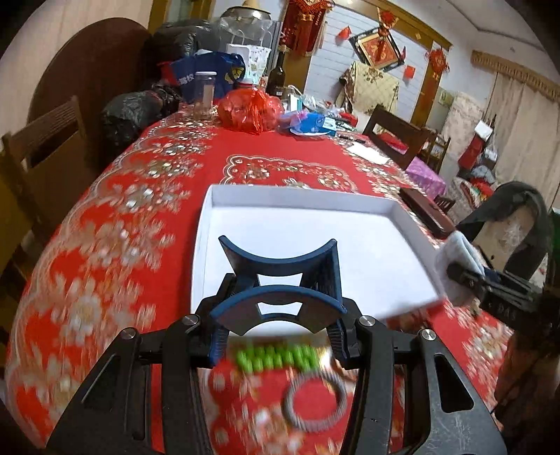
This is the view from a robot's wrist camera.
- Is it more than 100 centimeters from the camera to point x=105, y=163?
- No
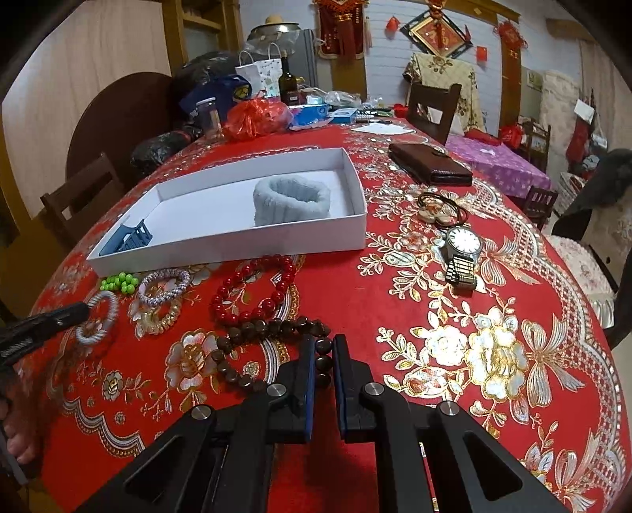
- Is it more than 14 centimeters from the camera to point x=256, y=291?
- Yes
